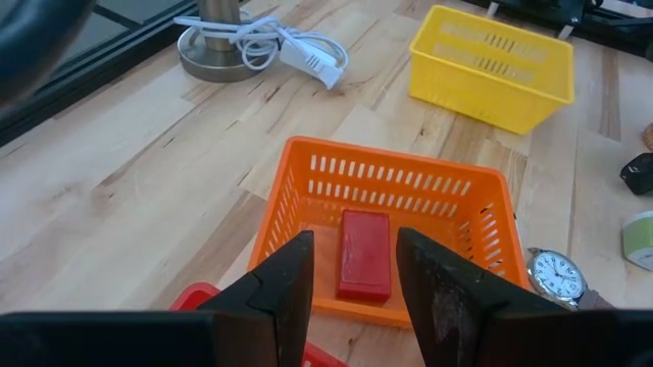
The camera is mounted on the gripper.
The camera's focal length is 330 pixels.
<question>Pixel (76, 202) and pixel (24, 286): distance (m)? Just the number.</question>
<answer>0.066</answer>
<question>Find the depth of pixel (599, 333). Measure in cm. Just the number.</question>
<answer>3.7</answer>
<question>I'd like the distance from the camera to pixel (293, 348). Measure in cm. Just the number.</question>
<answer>7.2</answer>
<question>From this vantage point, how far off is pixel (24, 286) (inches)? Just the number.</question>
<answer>8.4</answer>
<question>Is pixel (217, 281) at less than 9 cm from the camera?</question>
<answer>No</answer>
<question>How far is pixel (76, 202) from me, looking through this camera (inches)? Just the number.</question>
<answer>9.9</answer>
